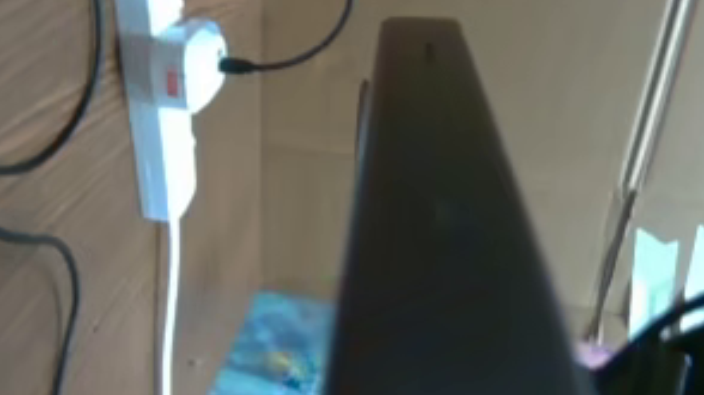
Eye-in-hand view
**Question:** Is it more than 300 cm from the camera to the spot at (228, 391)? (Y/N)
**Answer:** N

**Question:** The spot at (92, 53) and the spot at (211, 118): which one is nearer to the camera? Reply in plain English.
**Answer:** The closer one is the spot at (92, 53).

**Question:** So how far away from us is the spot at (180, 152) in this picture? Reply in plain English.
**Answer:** Its depth is about 57.5 cm.

